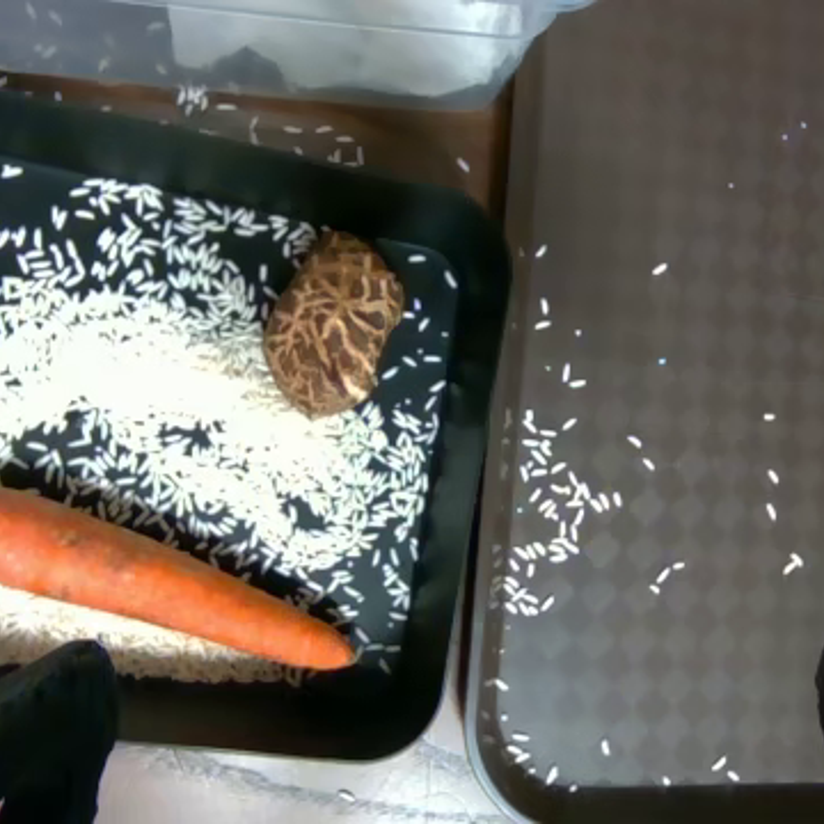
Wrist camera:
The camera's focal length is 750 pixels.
Give the up/down error between the gripper's forward axis and the black tray at <355, 712>, measured in the wrist camera view. I need it in meters. A rough figure will do. Format: JSON Positive means down. Answer: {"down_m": 0.14}
How far is the black tray at <355, 712> in front of your fingers, counting only the gripper's forward direction? I need it in meters. A rough figure will do. Format: JSON Answer: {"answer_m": 0.12}
Distance of the orange carrot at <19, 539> from the lens? I need it in meters. A rough figure will do. Format: JSON Answer: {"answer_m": 0.23}
Is the orange carrot positioned to the left or right of the gripper in this frame? Format: JSON Answer: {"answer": "left"}
Which side of the fingers is the black tray at <355, 712> on, and how far over? I need it in meters. A rough figure will do. Format: JSON Count right as positive. Answer: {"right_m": -0.04}
